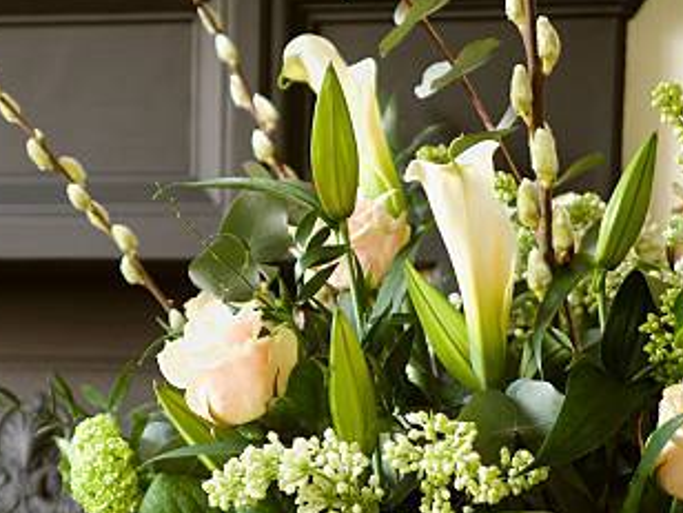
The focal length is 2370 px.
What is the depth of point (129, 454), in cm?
129.9
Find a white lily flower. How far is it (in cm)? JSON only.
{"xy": [475, 247], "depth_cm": 121.2}
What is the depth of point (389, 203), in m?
1.303
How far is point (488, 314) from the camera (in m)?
1.220
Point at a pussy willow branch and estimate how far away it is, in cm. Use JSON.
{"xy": [52, 163], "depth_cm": 140.2}
